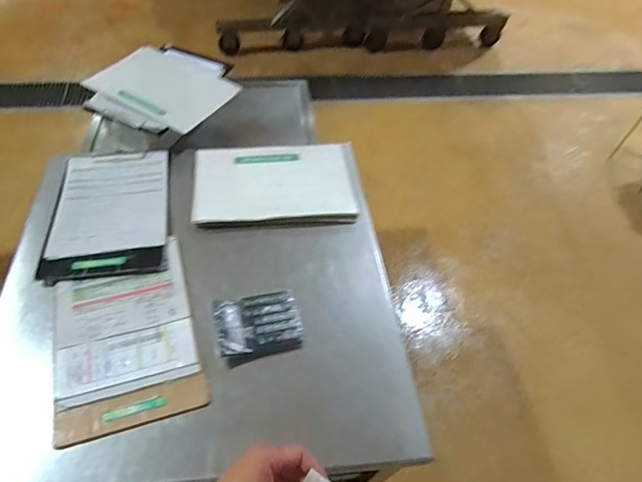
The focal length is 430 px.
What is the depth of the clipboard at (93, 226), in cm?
88.5
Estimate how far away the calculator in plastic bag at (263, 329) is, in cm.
73.0
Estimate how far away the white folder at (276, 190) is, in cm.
93.9
